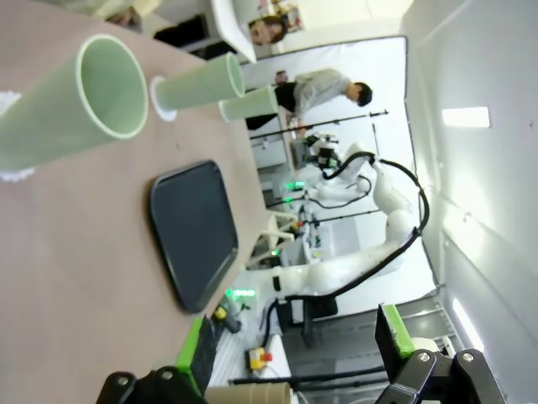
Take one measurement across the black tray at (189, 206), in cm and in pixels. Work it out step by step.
Physical span ≈ 26.7 cm
Edges: (179, 170), (212, 295)
Apparent span = sqrt((212 - 179)^2 + (295 - 170)^2) = 129 px
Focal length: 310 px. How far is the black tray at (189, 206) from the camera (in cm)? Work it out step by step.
Depth = focal length * physical span / apparent span = 310 * 26.7 / 129 = 64.2 cm
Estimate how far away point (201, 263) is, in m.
0.622
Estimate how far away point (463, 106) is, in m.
2.653
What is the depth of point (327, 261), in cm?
103.6
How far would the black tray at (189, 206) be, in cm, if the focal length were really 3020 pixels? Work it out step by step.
Depth = focal length * physical span / apparent span = 3020 * 26.7 / 129 = 625.1 cm
